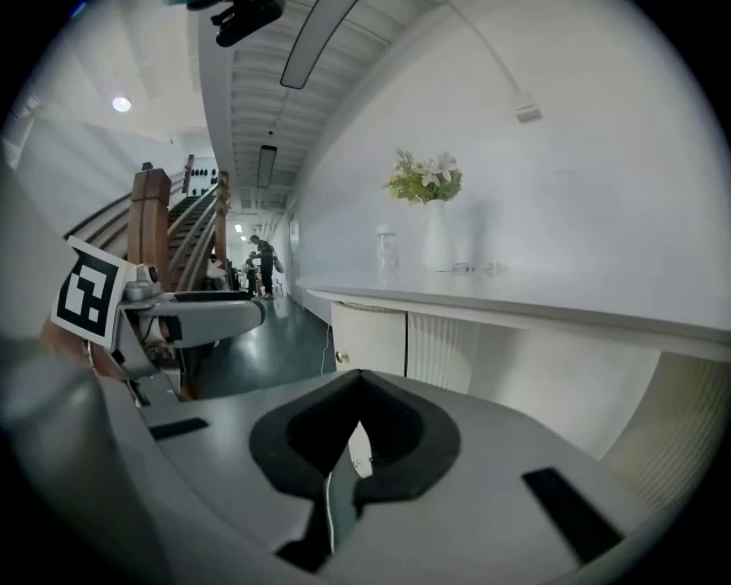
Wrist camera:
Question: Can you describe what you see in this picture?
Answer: I see a bright white hallway with a curved white counter holding a vase of flowers and a clear bottle, a staircase on the left, and people further down the hall, with parts of a gripper up close.

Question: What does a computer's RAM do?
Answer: RAM temporarily holds the data and programs a computer is using so they can be reached quickly.

Question: The point at (368, 337) and the spot at pixel (235, 185): which of them is farther from the lens? Tell me briefly.
Answer: The spot at pixel (235, 185) is further.

Question: The spot at pixel (311, 251) to the point at (368, 337), how far? Tell me briefly.
Answer: Straight line: 222.0 cm.

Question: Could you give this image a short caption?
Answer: A robot's wide-angle view of a white counter beside a long corridor.

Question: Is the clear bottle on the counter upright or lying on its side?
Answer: The clear bottle is standing upright.

